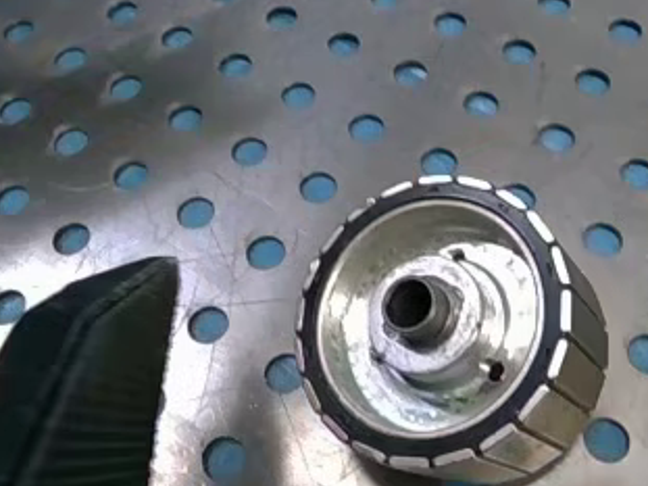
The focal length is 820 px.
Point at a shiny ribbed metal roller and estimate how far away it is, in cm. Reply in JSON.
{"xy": [453, 338], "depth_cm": 10.2}
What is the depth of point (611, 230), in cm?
13.5
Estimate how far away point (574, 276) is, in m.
0.104
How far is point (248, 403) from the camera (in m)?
0.123
